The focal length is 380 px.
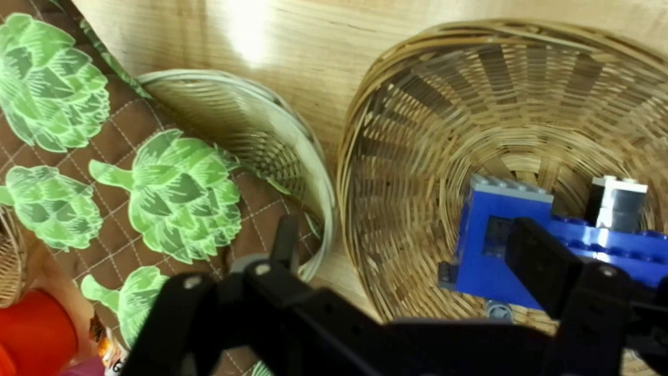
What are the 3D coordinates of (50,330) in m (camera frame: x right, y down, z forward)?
(-0.307, 0.154, 0.414)

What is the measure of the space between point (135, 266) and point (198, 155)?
8.7cm

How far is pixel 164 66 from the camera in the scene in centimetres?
28.3

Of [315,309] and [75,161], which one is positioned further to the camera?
[75,161]

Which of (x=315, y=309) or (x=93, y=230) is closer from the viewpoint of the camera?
(x=315, y=309)

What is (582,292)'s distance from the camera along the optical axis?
0.098m

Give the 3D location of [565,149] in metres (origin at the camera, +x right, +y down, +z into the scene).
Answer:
(0.121, -0.020, 0.201)

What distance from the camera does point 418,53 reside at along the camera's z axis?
0.156 m

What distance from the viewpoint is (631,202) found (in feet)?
0.560

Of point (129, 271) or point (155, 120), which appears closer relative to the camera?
point (155, 120)

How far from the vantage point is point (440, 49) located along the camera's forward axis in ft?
0.507

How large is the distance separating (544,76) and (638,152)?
0.211 ft

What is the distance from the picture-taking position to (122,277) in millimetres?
248

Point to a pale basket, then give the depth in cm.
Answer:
(250, 120), 25.5 cm

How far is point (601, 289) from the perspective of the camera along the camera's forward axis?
0.106m

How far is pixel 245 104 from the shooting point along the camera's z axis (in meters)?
0.236

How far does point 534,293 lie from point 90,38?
27.3 cm

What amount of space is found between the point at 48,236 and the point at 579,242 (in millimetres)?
315
